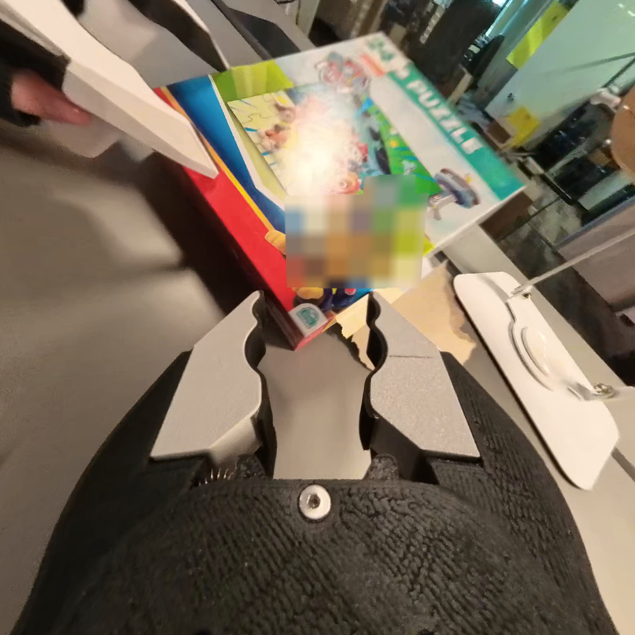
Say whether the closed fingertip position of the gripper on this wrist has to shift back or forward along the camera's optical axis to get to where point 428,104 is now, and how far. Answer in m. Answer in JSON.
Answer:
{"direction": "forward", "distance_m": 0.046}

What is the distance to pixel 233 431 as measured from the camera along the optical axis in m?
0.07

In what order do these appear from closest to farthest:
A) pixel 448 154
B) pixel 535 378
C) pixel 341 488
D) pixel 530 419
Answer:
1. pixel 341 488
2. pixel 448 154
3. pixel 530 419
4. pixel 535 378

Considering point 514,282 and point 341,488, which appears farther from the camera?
point 514,282

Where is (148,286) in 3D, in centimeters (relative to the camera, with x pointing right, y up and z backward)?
(-9.5, 1.7, -14.9)

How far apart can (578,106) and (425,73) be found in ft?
12.70

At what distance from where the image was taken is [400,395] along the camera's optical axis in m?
0.08

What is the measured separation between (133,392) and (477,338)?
0.29m

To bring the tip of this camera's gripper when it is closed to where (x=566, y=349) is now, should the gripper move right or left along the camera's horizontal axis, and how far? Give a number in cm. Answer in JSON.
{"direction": "right", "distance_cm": 33.1}

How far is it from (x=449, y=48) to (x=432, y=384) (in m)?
3.89

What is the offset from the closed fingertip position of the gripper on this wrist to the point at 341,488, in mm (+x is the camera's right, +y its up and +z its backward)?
(5, -47, 101)

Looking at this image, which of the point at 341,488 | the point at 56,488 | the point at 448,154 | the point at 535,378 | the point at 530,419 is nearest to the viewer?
the point at 341,488

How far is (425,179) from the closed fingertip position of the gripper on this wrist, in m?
0.11

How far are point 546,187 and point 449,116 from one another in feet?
17.58

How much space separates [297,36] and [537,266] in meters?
3.02

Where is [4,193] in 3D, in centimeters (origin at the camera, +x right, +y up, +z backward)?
(-16.2, 6.4, -13.7)

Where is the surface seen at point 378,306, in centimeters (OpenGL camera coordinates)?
(2.7, 0.5, -11.7)

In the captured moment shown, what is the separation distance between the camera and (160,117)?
0.12 metres

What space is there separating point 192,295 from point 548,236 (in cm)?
433.0

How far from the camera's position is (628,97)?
20.3 centimetres

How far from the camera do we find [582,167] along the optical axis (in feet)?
12.98

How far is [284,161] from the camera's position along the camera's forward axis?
166 millimetres

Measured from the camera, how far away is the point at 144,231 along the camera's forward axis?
163mm

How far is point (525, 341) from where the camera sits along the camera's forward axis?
29.1cm

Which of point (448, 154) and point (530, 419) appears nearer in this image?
point (448, 154)

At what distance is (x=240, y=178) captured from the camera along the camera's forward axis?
0.514ft

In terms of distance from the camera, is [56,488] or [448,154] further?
[448,154]
